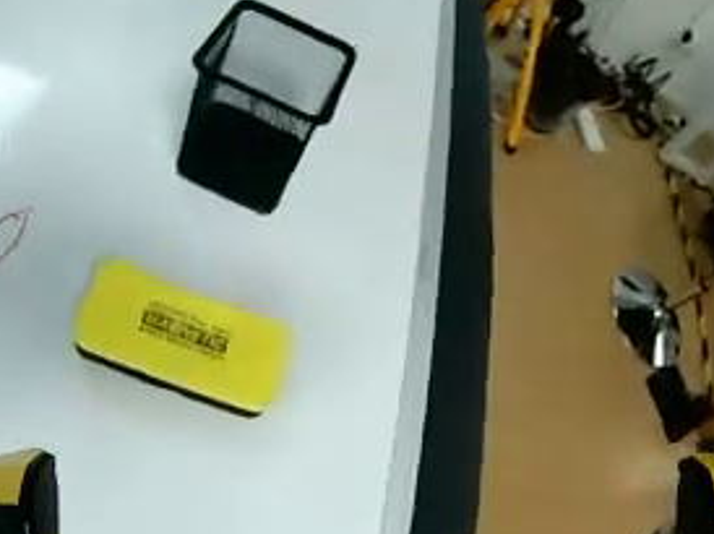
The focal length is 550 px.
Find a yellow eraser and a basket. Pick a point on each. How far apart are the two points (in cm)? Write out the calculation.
Yellow eraser: at (160, 332), depth ≈ 25.8 cm
Basket: at (269, 71), depth ≈ 33.6 cm
Offset in the image plane ≈ 15.7 cm
Depth offset = 33.6 - 25.8 = 7.8 cm
Straight-line distance = √(offset in the image plane² + depth offset²) = √(15.7² + 7.8²) = 17.5 cm
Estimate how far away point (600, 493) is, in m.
1.27
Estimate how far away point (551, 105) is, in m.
1.87
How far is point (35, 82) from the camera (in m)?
0.33
